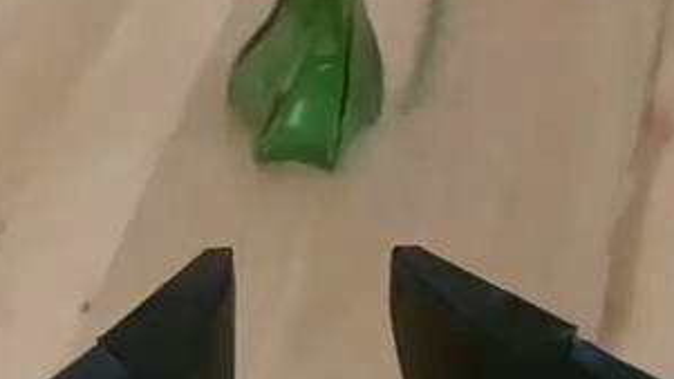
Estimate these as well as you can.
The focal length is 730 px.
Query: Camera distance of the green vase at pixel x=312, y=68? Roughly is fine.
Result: 260 millimeters
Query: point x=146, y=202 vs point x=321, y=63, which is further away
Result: Point x=146, y=202
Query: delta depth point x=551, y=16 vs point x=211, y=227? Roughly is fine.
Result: 57 millimeters
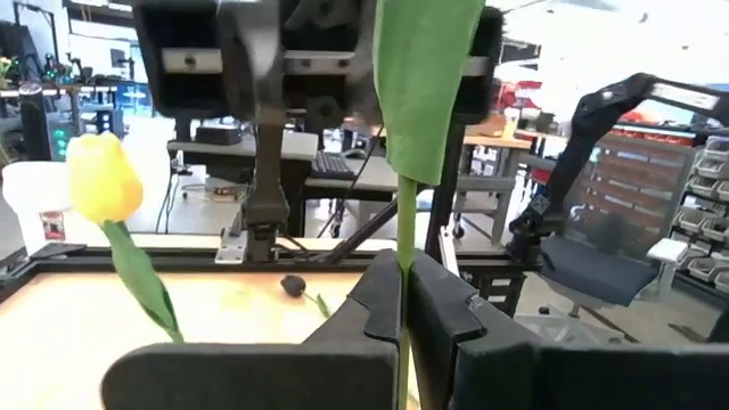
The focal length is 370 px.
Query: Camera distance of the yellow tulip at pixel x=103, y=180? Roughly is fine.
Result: 176 millimeters
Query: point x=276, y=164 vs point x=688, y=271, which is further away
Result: Point x=688, y=271
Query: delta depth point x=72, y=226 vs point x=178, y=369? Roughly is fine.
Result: 2067 millimeters
